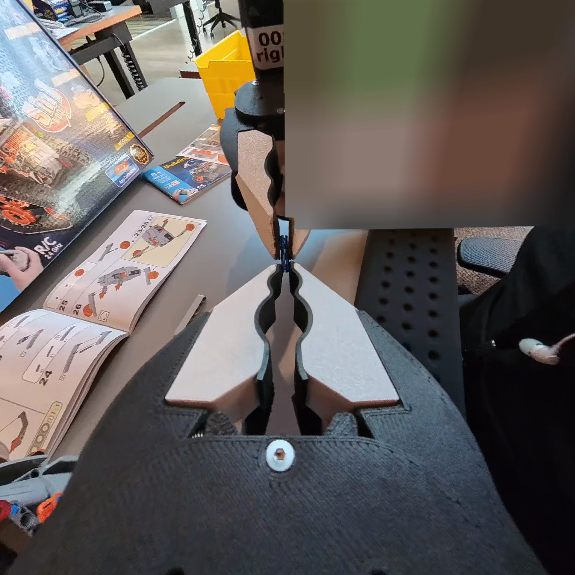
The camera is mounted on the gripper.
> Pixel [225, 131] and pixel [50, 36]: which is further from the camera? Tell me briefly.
Ranking pixel [225, 131] and pixel [50, 36] by depth, the farther comes out as pixel [50, 36].
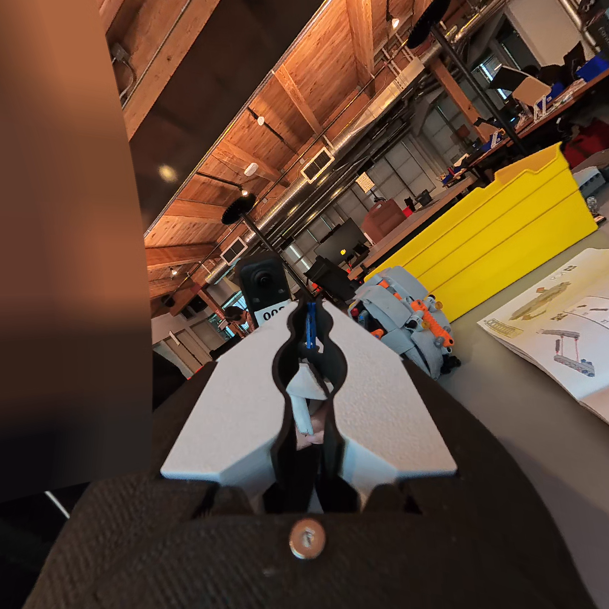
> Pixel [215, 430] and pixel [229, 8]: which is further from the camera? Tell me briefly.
Ranking pixel [215, 430] and pixel [229, 8] by depth, the farther comes out as pixel [229, 8].
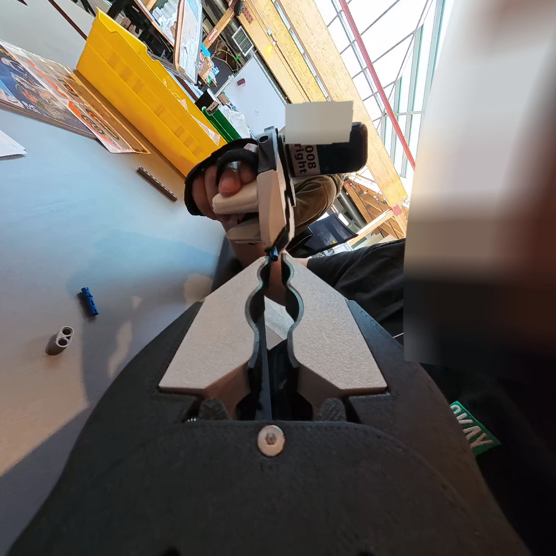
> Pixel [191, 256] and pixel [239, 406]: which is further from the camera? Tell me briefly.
Ranking pixel [191, 256] and pixel [239, 406] by depth, the farther comes out as pixel [191, 256].
